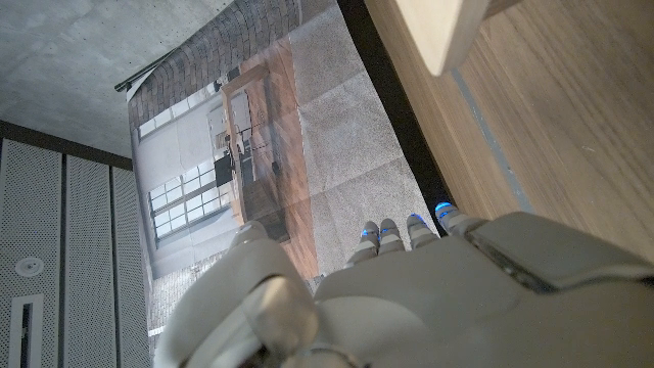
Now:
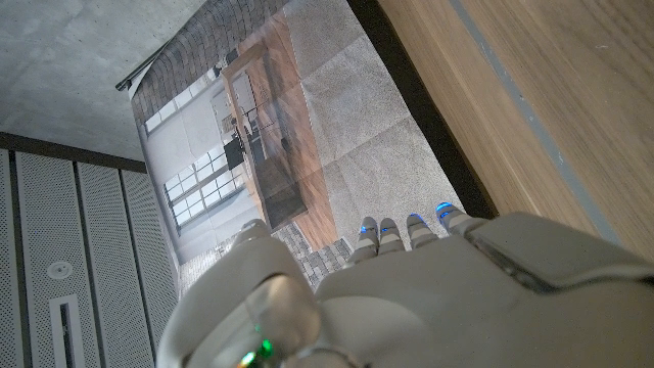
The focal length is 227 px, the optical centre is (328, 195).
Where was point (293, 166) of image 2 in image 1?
[281, 191]
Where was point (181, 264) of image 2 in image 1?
[155, 279]
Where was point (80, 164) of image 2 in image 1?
[70, 157]
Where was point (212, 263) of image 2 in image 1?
[186, 281]
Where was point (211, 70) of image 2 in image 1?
[211, 84]
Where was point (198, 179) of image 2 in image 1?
[184, 192]
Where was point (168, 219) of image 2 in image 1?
[148, 229]
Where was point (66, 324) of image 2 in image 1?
[27, 326]
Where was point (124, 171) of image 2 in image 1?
[115, 168]
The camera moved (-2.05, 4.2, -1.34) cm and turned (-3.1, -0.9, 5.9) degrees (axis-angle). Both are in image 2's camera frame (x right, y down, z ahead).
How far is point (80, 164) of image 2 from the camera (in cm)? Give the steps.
Match in image 1: (70, 157)
Lens distortion: small
Corrected for the turn = (70, 157) rotated by (3.1, 0.9, -5.9) degrees = (73, 171)
Shift in x = 73 - 80 = -7 px, too small to triangulate
Depth ≈ 116.8 cm
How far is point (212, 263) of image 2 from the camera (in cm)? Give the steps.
Match in image 1: (186, 281)
Lens distortion: small, but non-square pixels can throw off triangulation
Depth ≈ 63.9 cm
